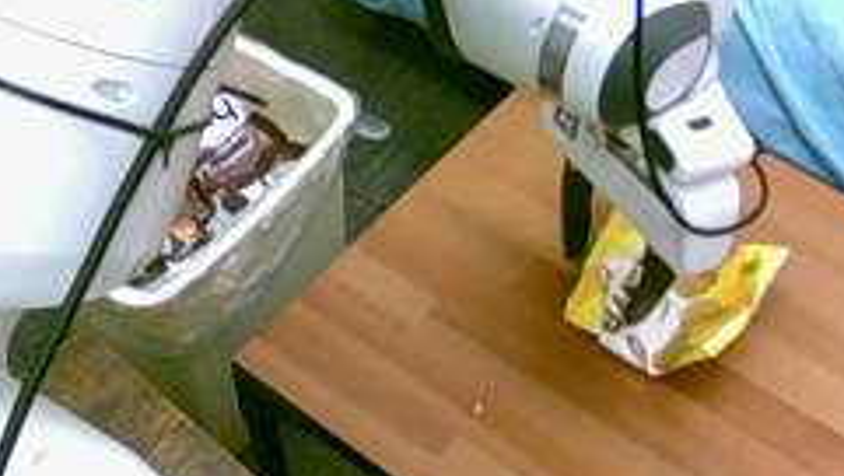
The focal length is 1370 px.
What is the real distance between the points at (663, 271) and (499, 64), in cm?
23.6
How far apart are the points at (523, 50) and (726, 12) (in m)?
0.154
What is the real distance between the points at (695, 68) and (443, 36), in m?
0.165
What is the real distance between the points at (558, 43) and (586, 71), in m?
0.025
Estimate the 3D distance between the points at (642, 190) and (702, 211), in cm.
6.3
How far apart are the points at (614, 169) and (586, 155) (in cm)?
3.8
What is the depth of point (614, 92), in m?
0.840
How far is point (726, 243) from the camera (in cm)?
96.6
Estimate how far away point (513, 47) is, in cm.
87.0
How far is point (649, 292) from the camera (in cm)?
103.4
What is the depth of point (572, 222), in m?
1.109
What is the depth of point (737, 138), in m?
0.944
